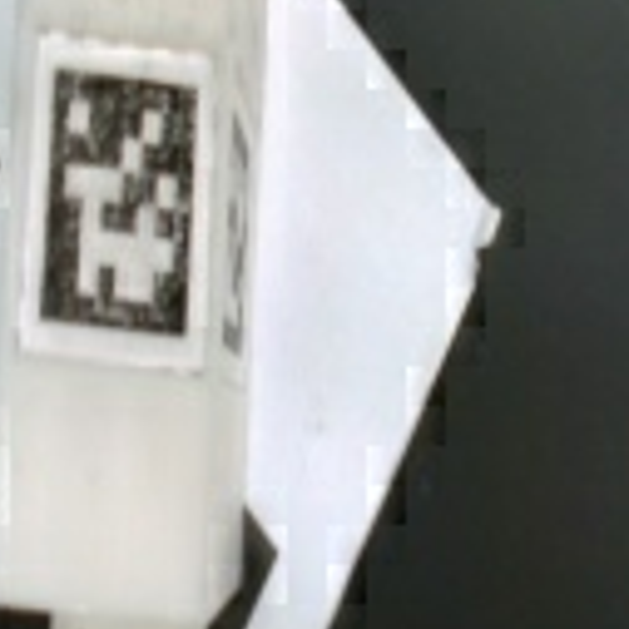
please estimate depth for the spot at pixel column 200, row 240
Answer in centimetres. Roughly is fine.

11

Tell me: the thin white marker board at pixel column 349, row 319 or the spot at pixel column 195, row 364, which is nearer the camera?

spot at pixel column 195, row 364

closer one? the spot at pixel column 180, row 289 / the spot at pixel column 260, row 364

spot at pixel column 180, row 289

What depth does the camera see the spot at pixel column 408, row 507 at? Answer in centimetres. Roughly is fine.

14

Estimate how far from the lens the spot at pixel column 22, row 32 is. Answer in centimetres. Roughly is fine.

12

